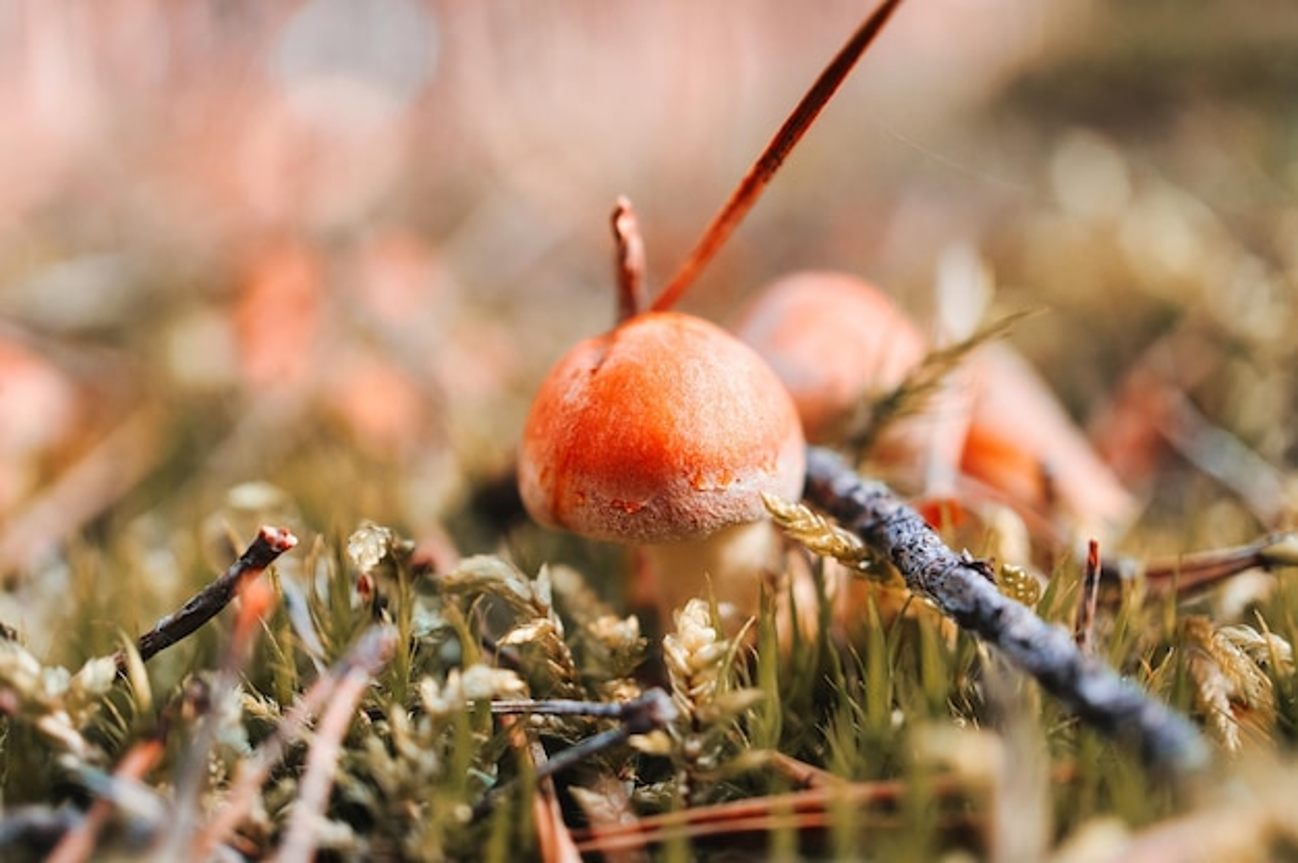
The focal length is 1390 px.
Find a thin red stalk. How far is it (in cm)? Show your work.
Position in the image: (629, 260)
Edge pixels: (625, 198), (631, 316)
Span in the image = √((631 - 625)² + (316 - 198)²) = 118 px
Actual span ≈ 1.1 cm
Depth = focal length × actual span / span in the image = 1390 × 1.1 / 118 = 13.0 cm
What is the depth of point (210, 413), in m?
0.199
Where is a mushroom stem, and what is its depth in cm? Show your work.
Position in the image: (714, 571)
Edge pixels: (650, 583), (778, 557)
Span in the image = √((778 - 650)² + (583 - 557)²) = 131 px
Actual span ≈ 1.3 cm
Depth = focal length × actual span / span in the image = 1390 × 1.3 / 131 = 13.8 cm
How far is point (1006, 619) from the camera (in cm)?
10.5
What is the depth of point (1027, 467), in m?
0.164
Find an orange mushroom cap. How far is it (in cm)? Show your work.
Position in the image: (658, 434)
Edge pixels: (519, 457), (797, 413)
Span in the image = √((797 - 519)² + (457 - 413)²) = 281 px
Actual span ≈ 2.5 cm
Depth = focal length × actual span / span in the image = 1390 × 2.5 / 281 = 12.4 cm
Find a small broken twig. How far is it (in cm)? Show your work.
Position in the image: (1002, 617)
Edge pixels: (807, 463), (1201, 766)
Span in the image = √((1201 - 807)² + (766 - 463)²) = 497 px
Actual span ≈ 3.8 cm
Depth = focal length × actual span / span in the image = 1390 × 3.8 / 497 = 10.6 cm
